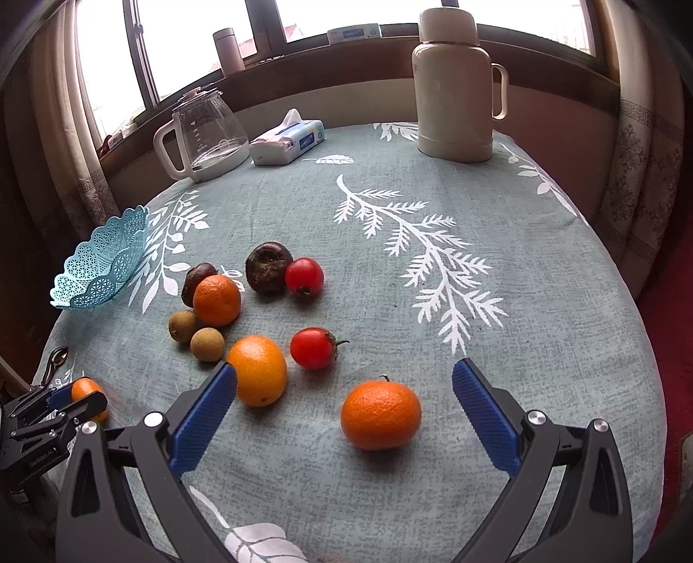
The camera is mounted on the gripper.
Between point (433,377) and point (235,267), the one closer to the camera is point (433,377).
Checking point (186,199) against point (480,453), the one with less depth is point (480,453).
Point (160,187) appears at a camera distance of 0.782 meters.
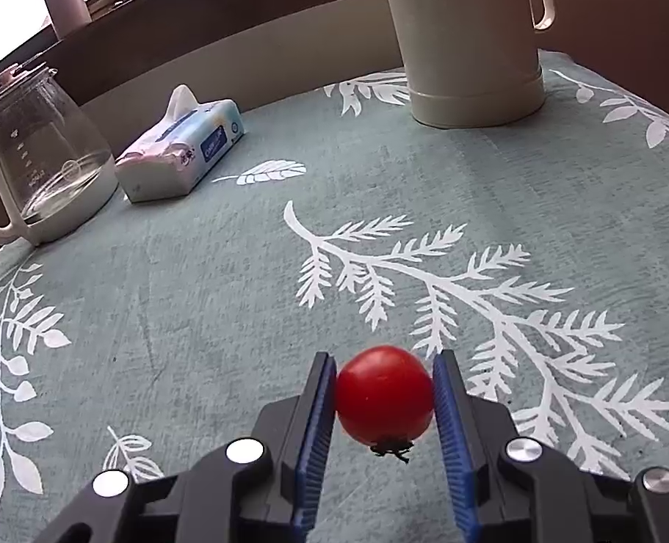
Between point (533,222) and point (280,472), the one closer to the camera is point (280,472).
Checking point (347,147) against point (633,89), the one with less depth is point (347,147).
Point (329,328) appears at a camera distance of 0.216 meters.
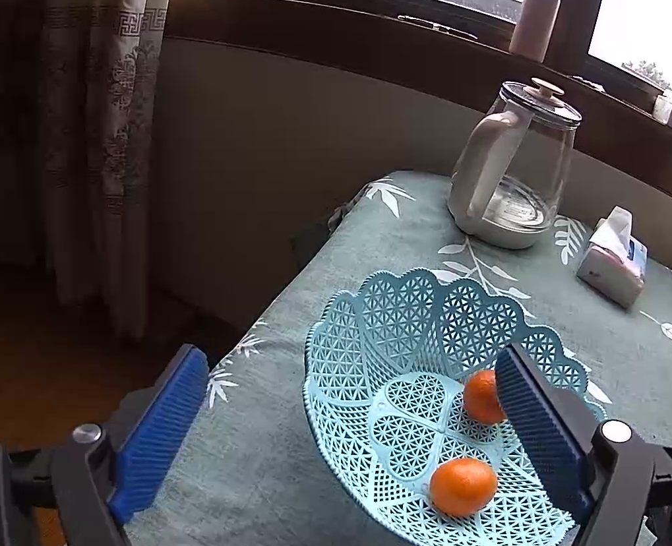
Between point (500,202) and point (394,459), the one closer to the camera is point (394,459).
Checking point (365,61) against point (316,277), the one with less depth is point (316,277).
Point (331,181) appears at a camera distance of 0.788 meters.
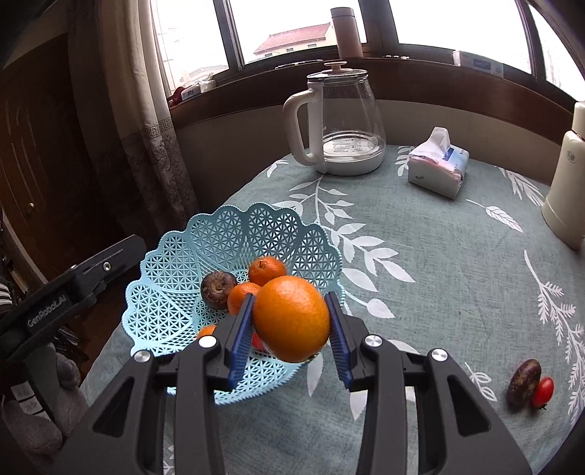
Between point (233,255) and point (216,118), the one closer to the camera is point (233,255).
Checking point (119,265) against point (231,125), the one with less depth is point (119,265).
Point (210,142) appears at a camera distance of 0.798 meters.
